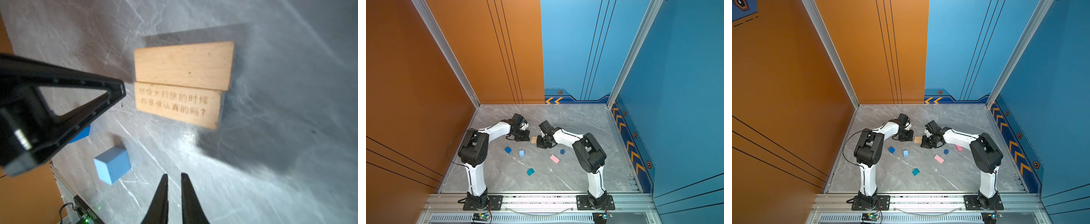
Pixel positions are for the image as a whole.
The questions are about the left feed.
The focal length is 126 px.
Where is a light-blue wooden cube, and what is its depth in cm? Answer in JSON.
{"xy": [113, 165], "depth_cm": 15.7}
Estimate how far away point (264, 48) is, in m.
0.071
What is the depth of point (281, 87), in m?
0.071
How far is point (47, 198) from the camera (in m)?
0.514
